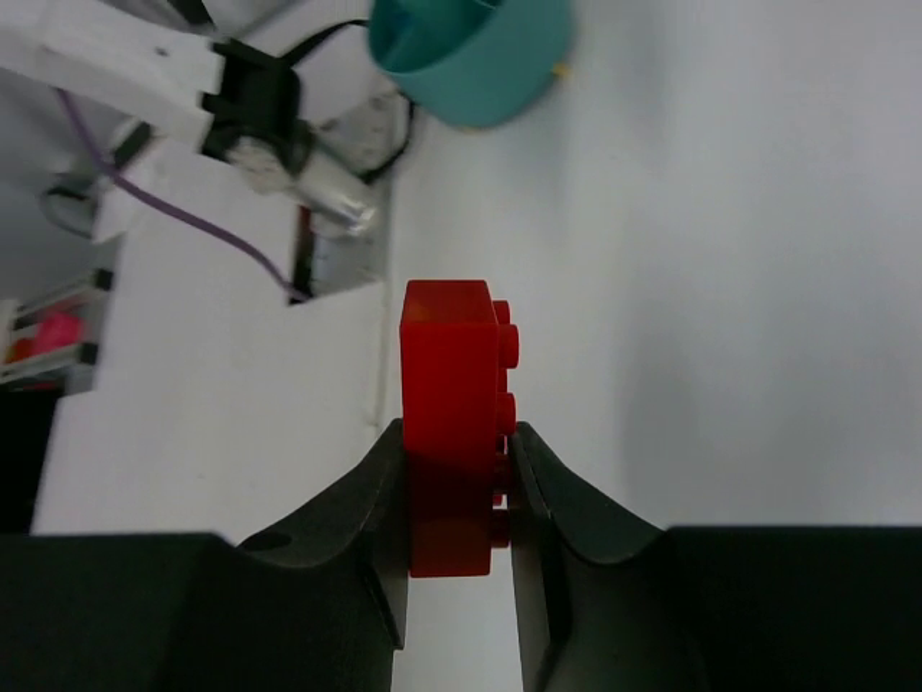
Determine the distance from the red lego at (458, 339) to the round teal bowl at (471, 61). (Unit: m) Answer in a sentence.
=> A string stretched from the red lego at (458, 339) to the round teal bowl at (471, 61) would measure 0.346 m.
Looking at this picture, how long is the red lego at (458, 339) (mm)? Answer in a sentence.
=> The true length of the red lego at (458, 339), not its pixel size, is 68 mm.
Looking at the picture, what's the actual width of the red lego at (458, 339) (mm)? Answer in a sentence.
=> The breadth of the red lego at (458, 339) is about 24 mm.
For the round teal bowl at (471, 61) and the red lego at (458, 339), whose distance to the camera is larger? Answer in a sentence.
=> In this photo, of the round teal bowl at (471, 61) and the red lego at (458, 339), the more distant one is the round teal bowl.
